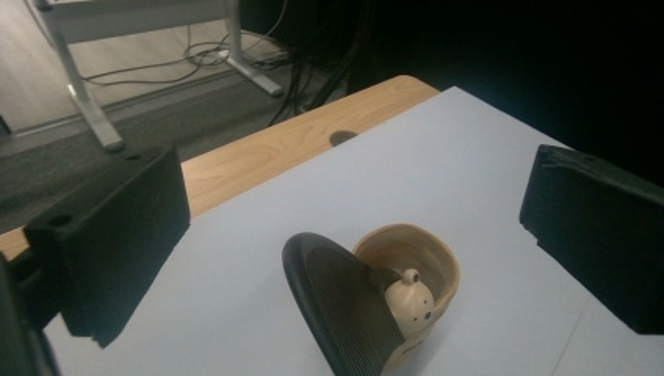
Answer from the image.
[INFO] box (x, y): box not found
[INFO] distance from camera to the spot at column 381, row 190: 382 mm
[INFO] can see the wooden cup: yes
